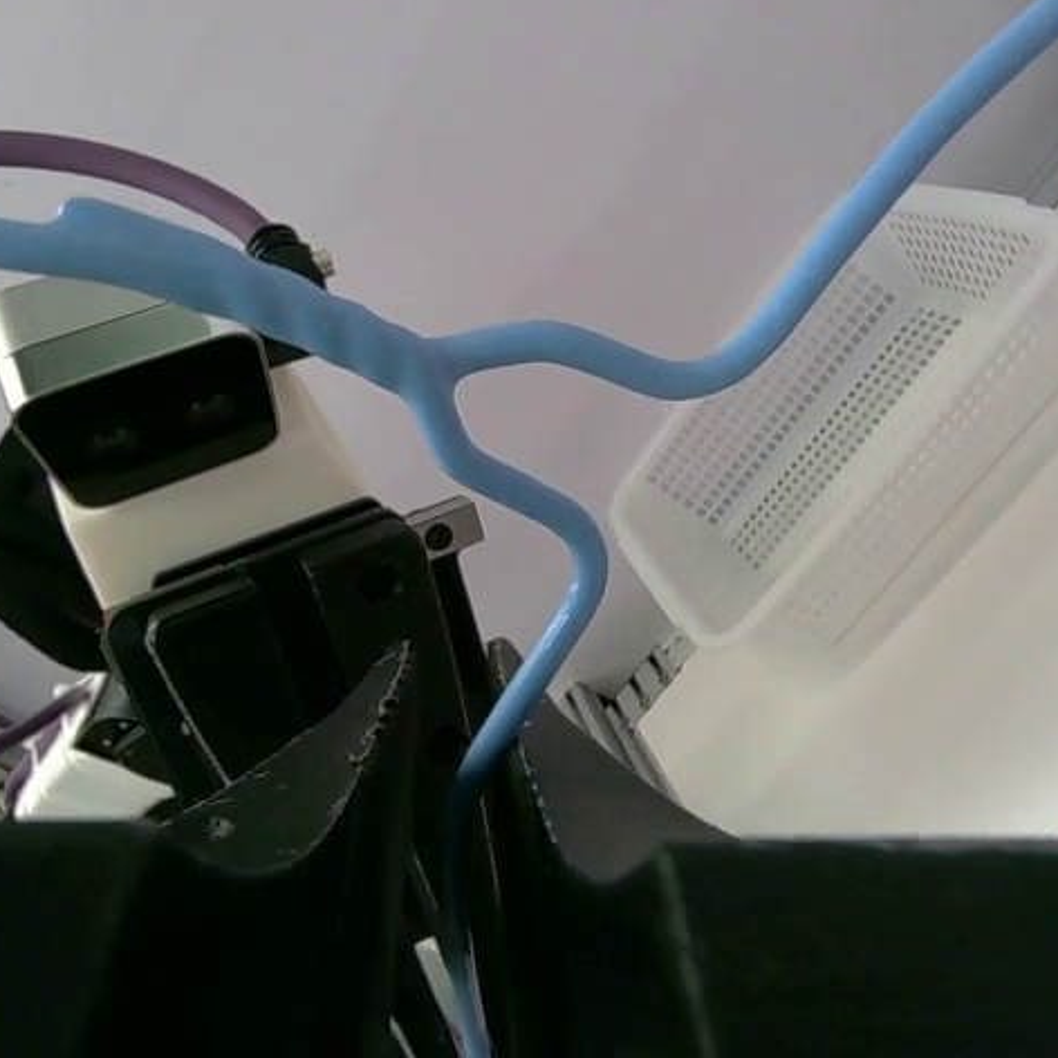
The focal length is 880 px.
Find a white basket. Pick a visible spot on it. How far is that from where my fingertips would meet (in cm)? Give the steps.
Where the fingertips would meet: at (448, 647), depth: about 14.9 cm
White basket: at (787, 492), depth: about 76.5 cm
Ahead = object depth - fingertip depth = 76.5 - 14.9 = 61.6 cm
Right of the fingertips: about 28.1 cm
Down from the fingertips: about -5.1 cm
Distance = sqrt(ahead^2 + right^2 + down^2) = sqrt(61.6^2 + 28.1^2 + (-5.1)^2) = 67.9 cm
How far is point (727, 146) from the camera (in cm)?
69.6
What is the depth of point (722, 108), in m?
0.684
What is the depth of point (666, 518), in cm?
79.9
